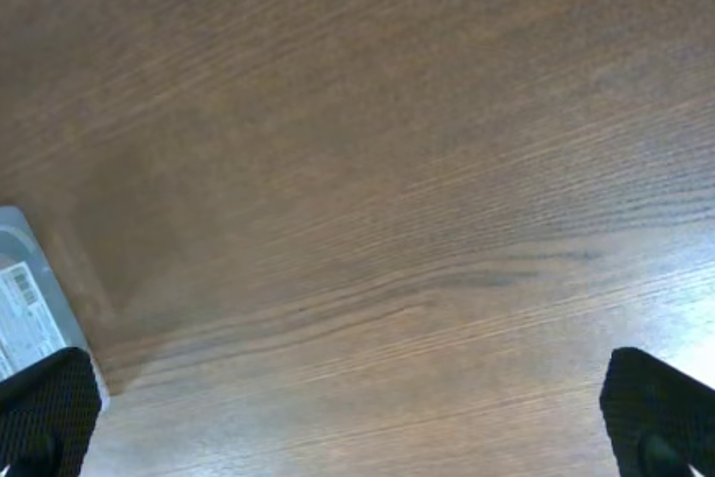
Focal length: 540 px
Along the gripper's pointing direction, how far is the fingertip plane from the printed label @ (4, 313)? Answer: 18.7 centimetres.
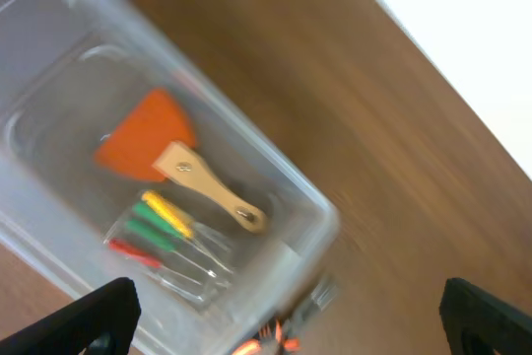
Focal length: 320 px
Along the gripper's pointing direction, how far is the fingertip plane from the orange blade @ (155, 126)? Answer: 25.9 centimetres.
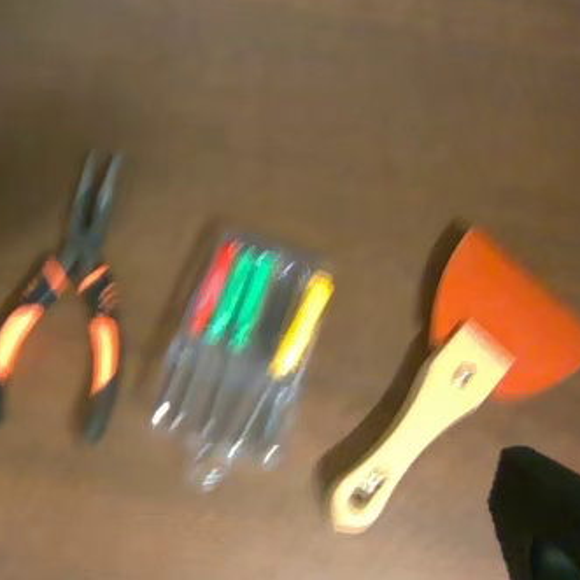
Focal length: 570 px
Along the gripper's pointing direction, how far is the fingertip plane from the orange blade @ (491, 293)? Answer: 22.1 centimetres.
